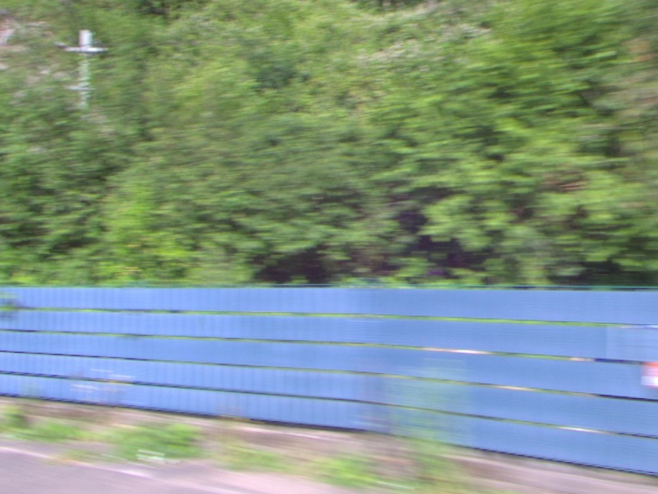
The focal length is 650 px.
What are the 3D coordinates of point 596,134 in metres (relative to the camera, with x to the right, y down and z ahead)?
(4.37, -1.77, 10.26)

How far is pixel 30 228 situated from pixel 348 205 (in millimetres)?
6121

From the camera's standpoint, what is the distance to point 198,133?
13.5 meters

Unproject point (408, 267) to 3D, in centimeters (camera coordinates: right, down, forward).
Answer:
(157, 38, 1259)

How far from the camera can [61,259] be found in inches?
510

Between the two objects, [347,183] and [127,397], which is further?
[347,183]

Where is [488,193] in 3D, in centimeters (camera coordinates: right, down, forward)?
(258, -84, 1033)

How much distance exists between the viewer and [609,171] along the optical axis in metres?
12.2

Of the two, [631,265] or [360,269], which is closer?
[631,265]

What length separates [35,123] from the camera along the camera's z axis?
42.8 ft

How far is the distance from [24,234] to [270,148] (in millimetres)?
5348

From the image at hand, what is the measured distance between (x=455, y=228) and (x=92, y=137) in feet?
23.4

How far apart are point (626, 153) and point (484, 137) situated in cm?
243

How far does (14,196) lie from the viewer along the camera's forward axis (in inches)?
513

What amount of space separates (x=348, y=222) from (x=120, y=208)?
402cm

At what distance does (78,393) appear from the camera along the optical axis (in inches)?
234

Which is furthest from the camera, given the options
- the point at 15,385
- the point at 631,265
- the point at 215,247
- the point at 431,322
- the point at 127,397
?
the point at 215,247

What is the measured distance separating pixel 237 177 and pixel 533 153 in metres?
5.11

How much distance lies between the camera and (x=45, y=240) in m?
13.1

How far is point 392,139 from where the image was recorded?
487 inches

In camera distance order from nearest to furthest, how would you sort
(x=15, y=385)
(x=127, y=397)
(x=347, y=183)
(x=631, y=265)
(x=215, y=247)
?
(x=127, y=397) → (x=15, y=385) → (x=631, y=265) → (x=347, y=183) → (x=215, y=247)

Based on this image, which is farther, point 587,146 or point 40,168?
point 40,168

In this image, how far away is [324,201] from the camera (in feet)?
48.4
